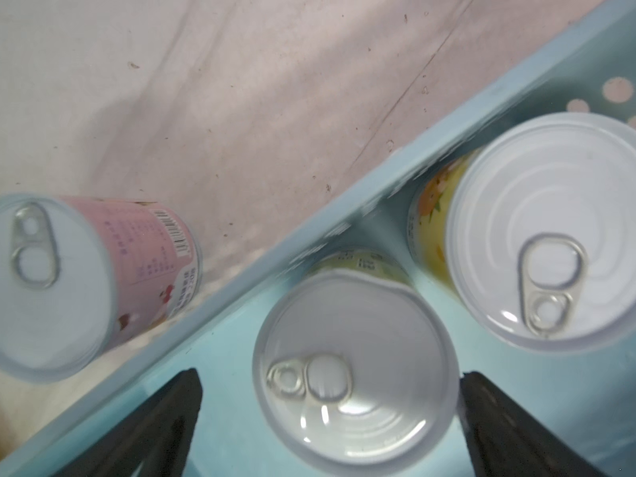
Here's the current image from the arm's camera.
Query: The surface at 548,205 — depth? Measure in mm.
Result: 85 mm.
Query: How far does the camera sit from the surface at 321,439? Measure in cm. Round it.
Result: 10 cm.
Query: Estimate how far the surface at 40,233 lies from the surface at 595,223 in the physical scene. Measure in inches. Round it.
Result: 8 in.
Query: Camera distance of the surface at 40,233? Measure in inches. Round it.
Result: 5 in.
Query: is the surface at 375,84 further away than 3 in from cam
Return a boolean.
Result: True
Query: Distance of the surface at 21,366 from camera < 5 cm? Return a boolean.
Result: False
